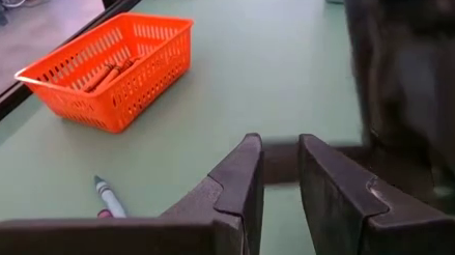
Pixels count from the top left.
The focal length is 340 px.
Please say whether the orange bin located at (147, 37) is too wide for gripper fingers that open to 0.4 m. Nope
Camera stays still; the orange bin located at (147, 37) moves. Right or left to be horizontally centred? Right
